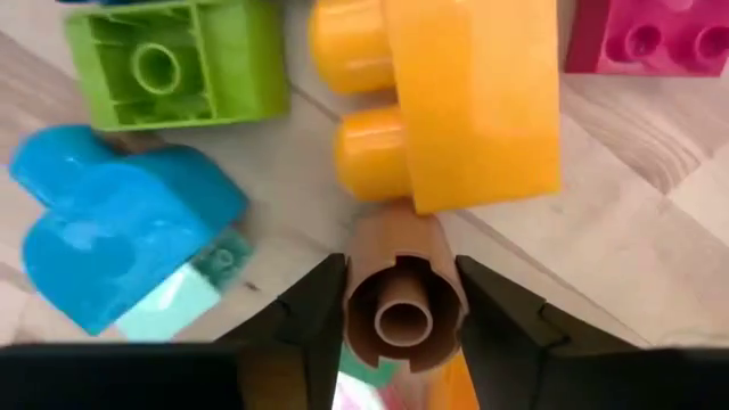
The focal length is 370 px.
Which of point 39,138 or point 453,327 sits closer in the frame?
point 453,327

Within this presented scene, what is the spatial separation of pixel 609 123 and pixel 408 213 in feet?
0.242

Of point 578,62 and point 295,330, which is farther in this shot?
point 578,62

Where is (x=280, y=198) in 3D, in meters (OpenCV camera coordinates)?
(-0.031, -0.003, 0.137)

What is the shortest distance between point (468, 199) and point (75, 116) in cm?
13.9

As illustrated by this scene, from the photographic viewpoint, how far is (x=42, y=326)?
0.167m

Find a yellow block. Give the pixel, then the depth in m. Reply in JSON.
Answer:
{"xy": [456, 97], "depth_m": 0.090}

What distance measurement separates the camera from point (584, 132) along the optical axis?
12.1 cm

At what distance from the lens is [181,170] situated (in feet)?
0.382

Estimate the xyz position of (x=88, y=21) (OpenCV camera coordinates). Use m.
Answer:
(-0.074, -0.050, 0.098)

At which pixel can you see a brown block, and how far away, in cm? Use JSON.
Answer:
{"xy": [395, 298], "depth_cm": 8.4}

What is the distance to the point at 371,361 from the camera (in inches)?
3.53

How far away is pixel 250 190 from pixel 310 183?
0.023 m

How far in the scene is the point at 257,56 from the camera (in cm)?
10.5

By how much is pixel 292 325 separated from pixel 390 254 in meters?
0.030

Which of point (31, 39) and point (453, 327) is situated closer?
point (453, 327)

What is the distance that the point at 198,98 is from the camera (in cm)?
10.9

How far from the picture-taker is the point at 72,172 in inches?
4.30

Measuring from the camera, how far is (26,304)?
0.163 metres
